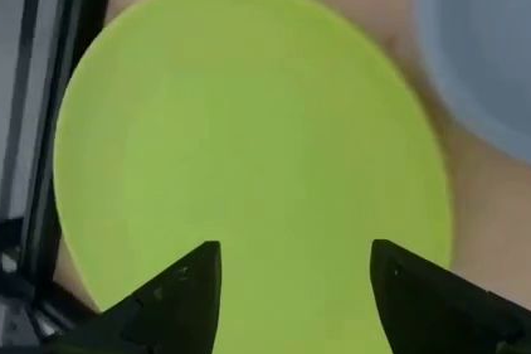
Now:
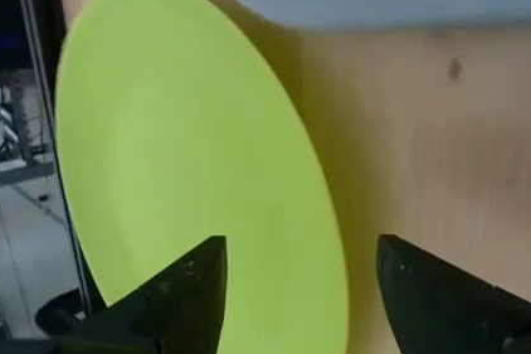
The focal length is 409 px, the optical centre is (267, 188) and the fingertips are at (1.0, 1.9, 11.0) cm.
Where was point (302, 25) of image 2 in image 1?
[480, 133]
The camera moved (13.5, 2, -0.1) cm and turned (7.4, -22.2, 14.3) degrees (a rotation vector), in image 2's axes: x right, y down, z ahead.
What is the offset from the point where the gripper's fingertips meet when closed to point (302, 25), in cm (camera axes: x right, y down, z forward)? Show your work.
In image 1: (480, 133)
Lens distortion: small
With the camera's turn undone = (480, 133) rotated by (-7.4, 22.2, -14.3) degrees = (714, 85)
Parallax in x = 714 − 302 = 412 px
Pixels from centre = 714 − 267 = 447 px
Depth = (focal length × move right − pixels from centre × move ahead) ÷ parallax = (409 × 13.5 − 447 × (-0.1)) ÷ 412 = (5521.5 − (-44.7)) ÷ 412 = 5566.2 ÷ 412 = 13.5 cm
Right of the camera = (x − centre x) × depth ÷ focal length = (302 − 267) × 13.5 ÷ 409 = 1.2 cm
Down from the camera = (y − centre y) × depth ÷ focal length = (25 − 188) × 13.5 ÷ 409 = -5.4 cm
From the fingertips = (right, down, depth) − fingertips = (1.2, -5.4, 13.5) − (1.0, 1.9, 11.0) = (0.2, -7.3, 2.5) cm
Between the fingers? no
